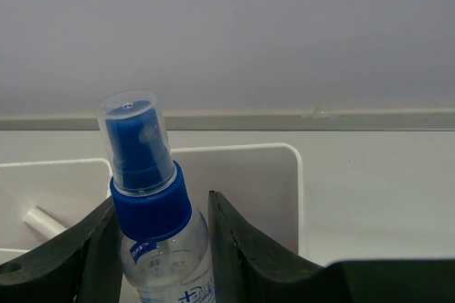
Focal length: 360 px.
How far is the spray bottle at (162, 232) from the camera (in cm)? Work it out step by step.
Actual span ≈ 3.0 cm
Edge pixels: (119, 239), (207, 225)
Apparent span = sqrt((207 - 119)^2 + (239 - 225)^2) = 89 px
Depth = focal length * actual span / apparent span = 360 * 3.0 / 89 = 12.1 cm
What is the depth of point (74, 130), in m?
0.493
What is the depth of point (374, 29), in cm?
29.4
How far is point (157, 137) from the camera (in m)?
0.097
